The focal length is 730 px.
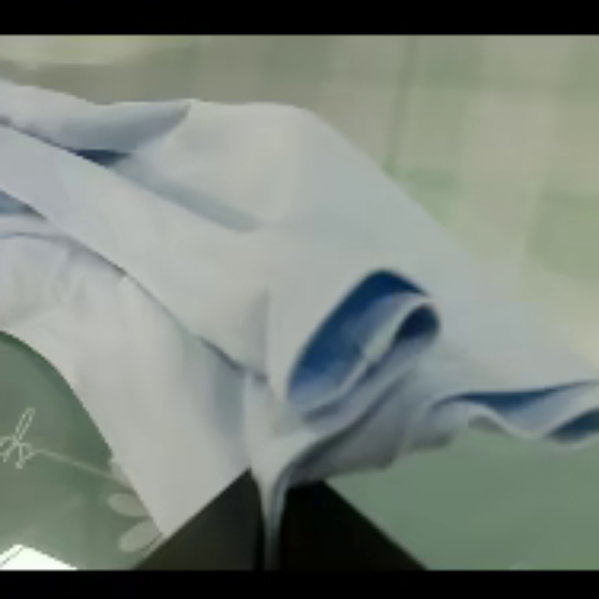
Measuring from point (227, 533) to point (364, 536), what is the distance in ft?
0.090

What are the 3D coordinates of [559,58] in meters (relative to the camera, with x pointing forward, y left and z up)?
(0.342, -0.116, 0.108)

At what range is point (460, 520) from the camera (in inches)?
14.41

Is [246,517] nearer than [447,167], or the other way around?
[246,517]

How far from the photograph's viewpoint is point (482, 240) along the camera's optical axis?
1.172 ft

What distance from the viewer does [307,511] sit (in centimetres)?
15.9

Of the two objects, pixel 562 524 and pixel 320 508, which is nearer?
pixel 320 508

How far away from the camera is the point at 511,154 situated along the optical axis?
1.149ft

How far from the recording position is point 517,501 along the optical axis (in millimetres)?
357

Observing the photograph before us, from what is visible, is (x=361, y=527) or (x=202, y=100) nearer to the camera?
(x=361, y=527)

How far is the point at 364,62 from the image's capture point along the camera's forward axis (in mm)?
379

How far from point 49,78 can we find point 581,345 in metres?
0.352

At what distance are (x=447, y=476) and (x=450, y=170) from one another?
15.3cm

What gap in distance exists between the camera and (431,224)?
14.40 inches

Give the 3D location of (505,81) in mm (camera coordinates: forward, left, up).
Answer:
(351, -95, 101)

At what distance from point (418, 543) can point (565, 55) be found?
24.4 centimetres

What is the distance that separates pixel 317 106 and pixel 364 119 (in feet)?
0.090

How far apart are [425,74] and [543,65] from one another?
5.4cm

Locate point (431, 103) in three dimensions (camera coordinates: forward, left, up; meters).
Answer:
(0.364, -0.064, 0.095)

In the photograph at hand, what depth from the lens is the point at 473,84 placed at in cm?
35.6

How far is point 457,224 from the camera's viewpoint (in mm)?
362
